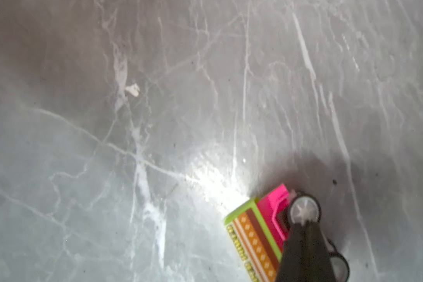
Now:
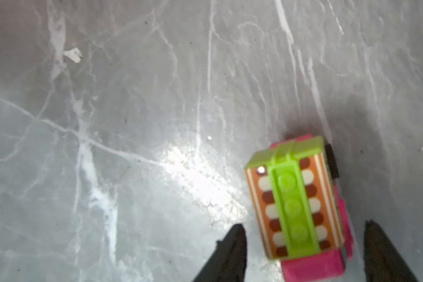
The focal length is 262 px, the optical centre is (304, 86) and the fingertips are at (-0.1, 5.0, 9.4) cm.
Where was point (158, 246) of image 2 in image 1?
[200, 254]
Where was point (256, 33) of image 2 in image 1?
[283, 71]
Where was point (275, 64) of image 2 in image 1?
[300, 97]
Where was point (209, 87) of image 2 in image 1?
[244, 117]
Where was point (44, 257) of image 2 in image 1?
[105, 261]
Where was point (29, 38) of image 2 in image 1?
[98, 76]
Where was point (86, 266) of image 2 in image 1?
[139, 270]
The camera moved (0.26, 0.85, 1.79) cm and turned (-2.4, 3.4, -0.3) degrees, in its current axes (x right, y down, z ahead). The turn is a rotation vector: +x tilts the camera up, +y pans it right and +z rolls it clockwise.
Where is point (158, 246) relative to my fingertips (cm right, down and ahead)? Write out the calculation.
In image 1: (200, 254)
Lens distortion: small
Corrected for the turn = (200, 254) rotated by (2.4, -3.4, 0.3) degrees = (184, 242)
Shift in x = 184 - 158 = 26 px
Pixels from centre = 184 - 304 = -120 px
Depth = (focal length * move right - pixels from centre * move ahead) / shift = (262 * 0.26 - (-120) * 1.79) / 26 = (68.12 - (-214.8)) / 26 = 282.92 / 26 = 10.9 cm
Right of the camera ~ -6.1 cm
Down from the camera ~ 6.2 cm
Offset = (right, down, depth) - fingertips = (-6.1, 6.2, 10.9) - (-0.1, 5.0, 9.4) = (-6.0, 1.2, 1.5) cm
If I closed now, would that point be between the fingertips? no
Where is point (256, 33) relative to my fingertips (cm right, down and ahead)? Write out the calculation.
In image 1: (283, 71)
Lens distortion: small, but non-square pixels can throw off triangulation
Depth by eye ~ 11.1 cm
Right of the camera ~ -2.1 cm
Down from the camera ~ -2.1 cm
Offset = (right, down, depth) - fingertips = (-2.1, -2.1, 11.1) - (-0.1, 5.0, 9.4) = (-2.0, -7.1, 1.7) cm
If I closed now, would that point be between the fingertips? no
